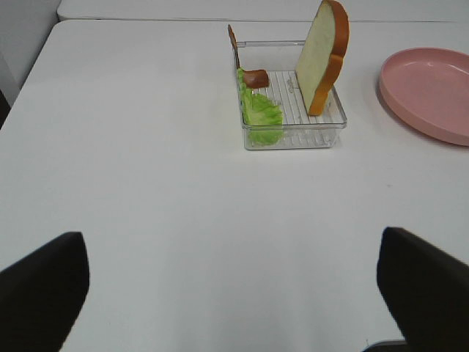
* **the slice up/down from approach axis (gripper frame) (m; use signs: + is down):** -0.034
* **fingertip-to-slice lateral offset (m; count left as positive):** -0.125
